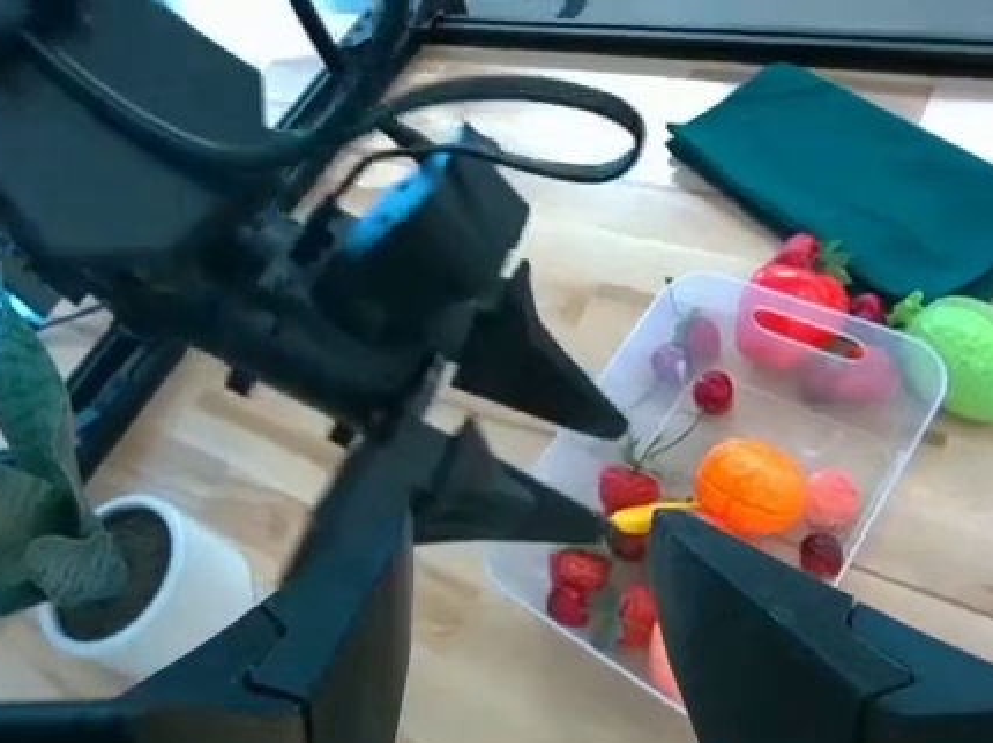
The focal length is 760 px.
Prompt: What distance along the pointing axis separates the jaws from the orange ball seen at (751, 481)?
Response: 230 millimeters

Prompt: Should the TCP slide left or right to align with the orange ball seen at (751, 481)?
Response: Right

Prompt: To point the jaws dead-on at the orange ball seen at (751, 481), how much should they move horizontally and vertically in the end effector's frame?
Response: Right: 118 millimeters; down: 100 millimeters

